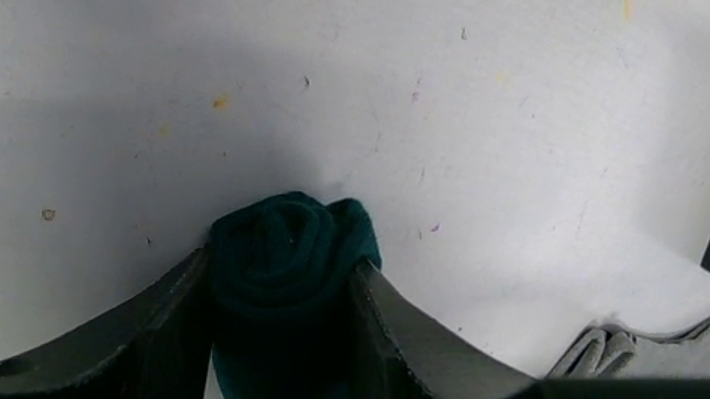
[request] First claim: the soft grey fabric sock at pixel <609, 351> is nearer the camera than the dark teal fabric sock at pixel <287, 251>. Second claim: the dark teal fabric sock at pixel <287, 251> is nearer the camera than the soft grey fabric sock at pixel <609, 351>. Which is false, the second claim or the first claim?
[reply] the first claim
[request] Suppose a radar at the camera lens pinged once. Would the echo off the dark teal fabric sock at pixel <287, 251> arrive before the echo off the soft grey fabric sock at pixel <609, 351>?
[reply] yes
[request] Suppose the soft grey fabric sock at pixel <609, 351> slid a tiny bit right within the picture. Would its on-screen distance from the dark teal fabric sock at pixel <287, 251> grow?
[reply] yes
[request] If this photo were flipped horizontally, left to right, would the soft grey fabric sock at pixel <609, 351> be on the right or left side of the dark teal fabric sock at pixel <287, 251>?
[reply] left
